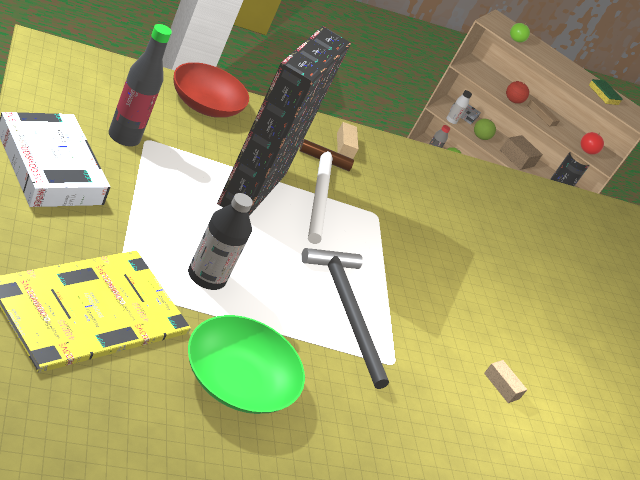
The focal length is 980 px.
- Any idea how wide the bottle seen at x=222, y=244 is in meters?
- 0.06 meters
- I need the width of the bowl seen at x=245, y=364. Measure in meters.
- 0.18 meters
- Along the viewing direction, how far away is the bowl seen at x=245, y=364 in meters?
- 1.47 meters
